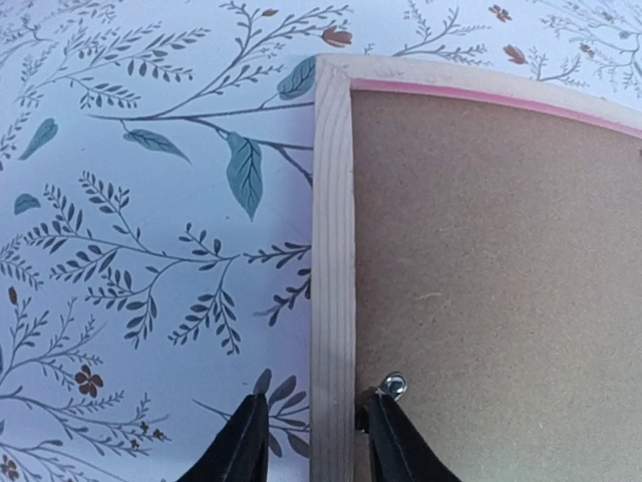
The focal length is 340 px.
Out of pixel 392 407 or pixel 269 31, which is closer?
pixel 392 407

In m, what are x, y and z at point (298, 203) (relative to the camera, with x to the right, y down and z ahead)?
(-0.008, -0.013, 0.134)

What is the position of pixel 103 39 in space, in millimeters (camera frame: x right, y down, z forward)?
(-134, -123, 161)

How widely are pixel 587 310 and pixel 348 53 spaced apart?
0.17 metres

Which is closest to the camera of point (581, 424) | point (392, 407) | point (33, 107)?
point (392, 407)

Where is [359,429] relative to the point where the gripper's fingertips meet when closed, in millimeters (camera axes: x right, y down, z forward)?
(14, 17, 14)

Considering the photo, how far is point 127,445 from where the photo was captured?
10.9 centimetres

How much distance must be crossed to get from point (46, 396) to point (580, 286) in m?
0.25

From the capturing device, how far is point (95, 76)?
0.502 ft

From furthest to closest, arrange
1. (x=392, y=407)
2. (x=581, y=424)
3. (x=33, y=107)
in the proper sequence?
(x=33, y=107)
(x=581, y=424)
(x=392, y=407)

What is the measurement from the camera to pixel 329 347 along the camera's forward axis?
0.11 m

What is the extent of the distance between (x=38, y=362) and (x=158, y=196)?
0.329 feet

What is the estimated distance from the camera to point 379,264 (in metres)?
0.12

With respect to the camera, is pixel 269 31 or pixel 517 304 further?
pixel 269 31

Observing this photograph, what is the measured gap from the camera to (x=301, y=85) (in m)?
0.15

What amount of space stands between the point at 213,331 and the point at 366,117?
10.7 centimetres

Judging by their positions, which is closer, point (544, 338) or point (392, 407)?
point (392, 407)

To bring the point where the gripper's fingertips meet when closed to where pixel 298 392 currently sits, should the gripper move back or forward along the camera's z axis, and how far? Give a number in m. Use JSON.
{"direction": "forward", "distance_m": 0.023}

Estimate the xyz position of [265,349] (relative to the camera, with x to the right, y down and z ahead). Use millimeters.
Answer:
(-19, 42, 120)

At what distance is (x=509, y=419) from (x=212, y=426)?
0.12 m

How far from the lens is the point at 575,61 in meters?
0.16

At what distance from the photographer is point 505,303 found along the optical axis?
120mm

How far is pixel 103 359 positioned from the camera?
4.62 inches

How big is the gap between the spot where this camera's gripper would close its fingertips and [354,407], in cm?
2.1

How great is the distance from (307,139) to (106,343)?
122mm

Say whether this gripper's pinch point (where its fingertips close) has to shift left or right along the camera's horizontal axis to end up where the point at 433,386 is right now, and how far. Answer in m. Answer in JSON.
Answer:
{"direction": "right", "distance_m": 0.042}

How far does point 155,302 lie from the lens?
4.88 inches
